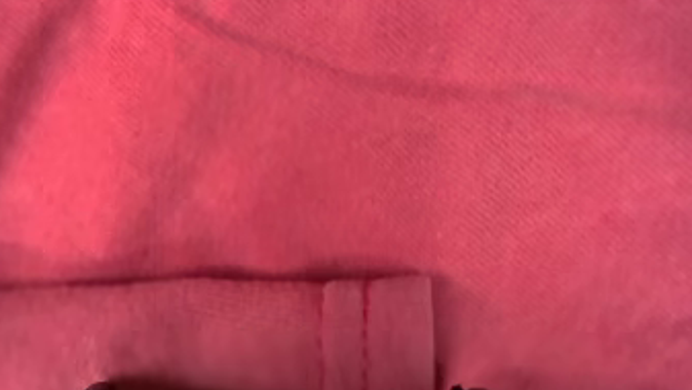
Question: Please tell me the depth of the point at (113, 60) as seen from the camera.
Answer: Around 9.8cm.

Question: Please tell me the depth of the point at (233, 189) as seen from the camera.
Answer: Around 10.2cm.

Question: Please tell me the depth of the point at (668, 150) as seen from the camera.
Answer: Around 10.1cm.

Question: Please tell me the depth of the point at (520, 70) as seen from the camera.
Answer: Around 9.9cm.

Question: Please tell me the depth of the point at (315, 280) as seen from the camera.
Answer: Around 10.3cm.

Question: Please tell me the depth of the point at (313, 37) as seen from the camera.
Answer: Around 9.7cm.

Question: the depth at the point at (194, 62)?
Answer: I'd estimate 9.8cm.

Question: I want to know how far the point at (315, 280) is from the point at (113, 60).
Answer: They're about 4.5cm apart.

